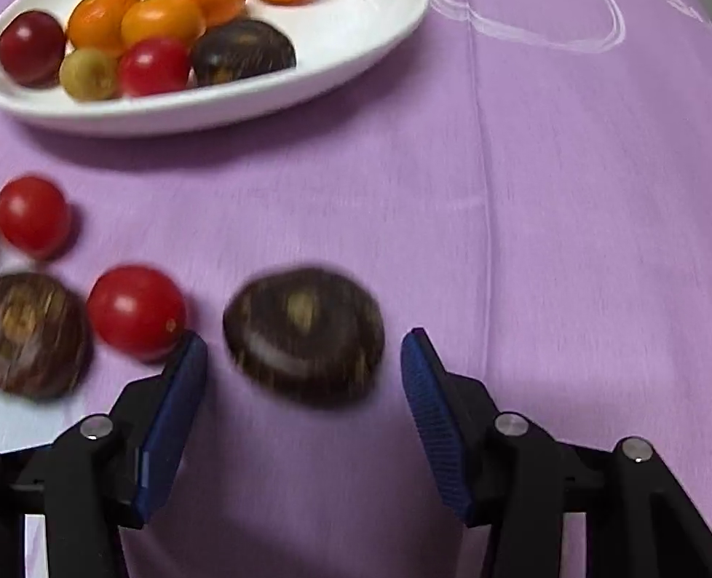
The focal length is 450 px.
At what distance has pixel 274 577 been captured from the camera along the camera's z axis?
0.315ft

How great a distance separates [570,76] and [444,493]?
0.680ft

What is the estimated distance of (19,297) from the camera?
104mm

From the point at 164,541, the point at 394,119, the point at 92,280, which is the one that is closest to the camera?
the point at 164,541

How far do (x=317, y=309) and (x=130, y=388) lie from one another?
0.164 feet

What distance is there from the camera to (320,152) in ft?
0.545

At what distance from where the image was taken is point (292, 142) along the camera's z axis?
168 mm

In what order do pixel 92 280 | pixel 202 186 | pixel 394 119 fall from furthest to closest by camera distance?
pixel 394 119, pixel 202 186, pixel 92 280

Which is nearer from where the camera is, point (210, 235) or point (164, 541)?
point (164, 541)

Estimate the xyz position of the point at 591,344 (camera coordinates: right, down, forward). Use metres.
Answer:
(0.075, 0.020, 0.129)

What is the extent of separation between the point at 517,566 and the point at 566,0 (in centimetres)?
32.1

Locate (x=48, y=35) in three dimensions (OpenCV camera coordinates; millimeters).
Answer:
(-144, -116, 149)

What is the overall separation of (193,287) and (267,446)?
0.055 metres

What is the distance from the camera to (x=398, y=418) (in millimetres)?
120

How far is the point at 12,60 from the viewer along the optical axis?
144 millimetres

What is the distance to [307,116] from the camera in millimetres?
176

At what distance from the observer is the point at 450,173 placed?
16.3 cm

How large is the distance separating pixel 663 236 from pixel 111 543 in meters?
0.195

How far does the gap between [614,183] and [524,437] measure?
5.22 inches

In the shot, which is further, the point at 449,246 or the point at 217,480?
the point at 449,246

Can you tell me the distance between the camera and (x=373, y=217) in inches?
6.00

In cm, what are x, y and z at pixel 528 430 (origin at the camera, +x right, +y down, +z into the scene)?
(3.4, 2.8, 8.1)

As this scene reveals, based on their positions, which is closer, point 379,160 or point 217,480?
point 217,480
